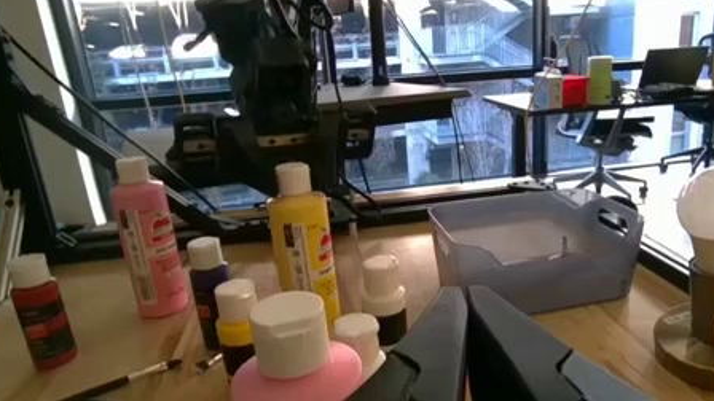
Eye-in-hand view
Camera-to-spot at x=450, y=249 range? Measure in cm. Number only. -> 48.0
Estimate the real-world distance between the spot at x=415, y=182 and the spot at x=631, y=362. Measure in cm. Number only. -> 311.9
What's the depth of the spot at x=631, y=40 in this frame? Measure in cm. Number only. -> 344.9
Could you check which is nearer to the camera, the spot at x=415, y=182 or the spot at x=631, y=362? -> spot at x=631, y=362
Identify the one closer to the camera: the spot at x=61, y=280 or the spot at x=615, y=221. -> spot at x=615, y=221
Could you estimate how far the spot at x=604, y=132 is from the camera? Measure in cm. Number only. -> 322.3
